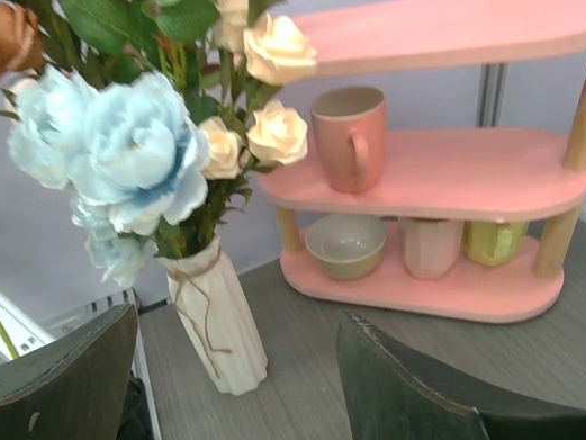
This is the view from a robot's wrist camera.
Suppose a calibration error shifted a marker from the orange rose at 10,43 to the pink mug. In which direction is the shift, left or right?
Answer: right
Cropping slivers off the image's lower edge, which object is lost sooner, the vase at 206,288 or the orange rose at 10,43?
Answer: the vase
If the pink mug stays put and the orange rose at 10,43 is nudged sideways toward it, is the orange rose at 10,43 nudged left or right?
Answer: right
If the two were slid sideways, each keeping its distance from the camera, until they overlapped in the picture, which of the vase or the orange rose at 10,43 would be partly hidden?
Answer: the vase
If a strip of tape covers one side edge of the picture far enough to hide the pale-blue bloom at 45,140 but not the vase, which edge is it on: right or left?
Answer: left
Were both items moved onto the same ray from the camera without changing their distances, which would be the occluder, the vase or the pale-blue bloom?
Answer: the pale-blue bloom
